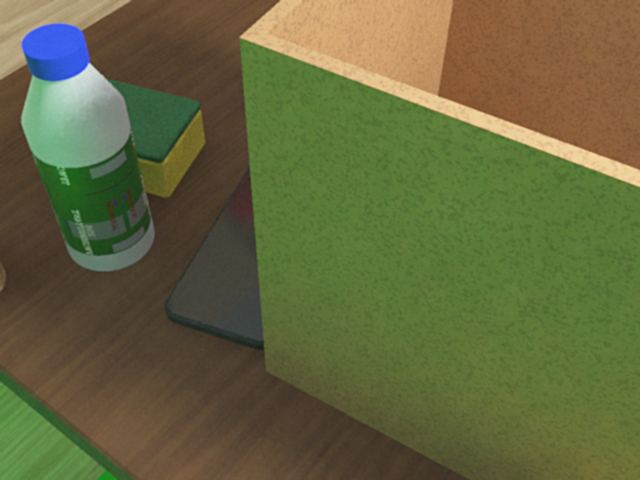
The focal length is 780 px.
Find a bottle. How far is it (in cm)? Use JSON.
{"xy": [84, 152], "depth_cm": 40.5}
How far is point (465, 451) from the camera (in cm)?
37.7
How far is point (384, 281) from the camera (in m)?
0.32
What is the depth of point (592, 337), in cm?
27.5
